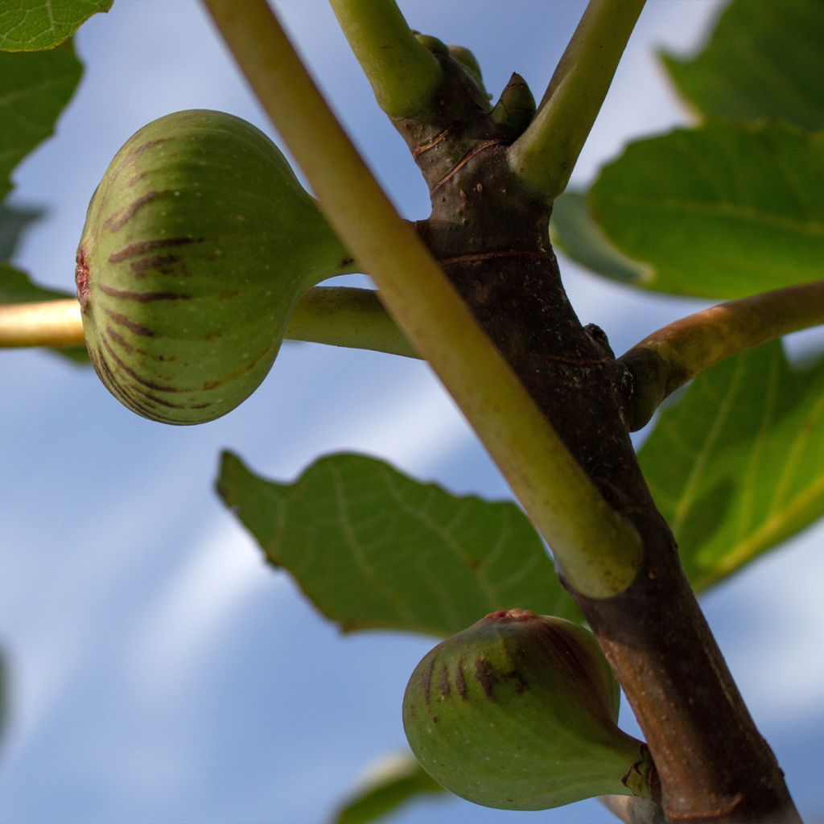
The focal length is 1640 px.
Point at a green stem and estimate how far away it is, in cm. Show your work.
Pixel: (348, 320)
Edge pixels: (295, 309), (414, 347)
Size in pixels = sqrt((414 - 295)^2 + (347 - 309)^2) = 125 px
Actual size: about 1.7 cm
Distance from the camera = focal length * actual size / size in pixels = 1640 * 1.7 / 125 = 22.3 cm
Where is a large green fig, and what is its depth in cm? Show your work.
Pixel: (197, 264)
Edge pixels: (160, 419), (232, 115)
Size in pixels = sqrt((232 - 160)^2 + (419 - 115)^2) = 312 px
Actual size: about 4.0 cm
Distance from the camera = focal length * actual size / size in pixels = 1640 * 4.0 / 312 = 21.0 cm
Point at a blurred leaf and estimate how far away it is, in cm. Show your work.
Pixel: (393, 546)
Edge pixels: (222, 496), (576, 608)
Size in pixels = sqrt((576 - 222)^2 + (608 - 496)^2) = 371 px
Actual size: about 7.1 cm
Distance from the camera = focal length * actual size / size in pixels = 1640 * 7.1 / 371 = 31.4 cm
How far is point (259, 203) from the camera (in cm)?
21.4
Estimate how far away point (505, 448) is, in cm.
18.3
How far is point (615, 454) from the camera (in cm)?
20.3
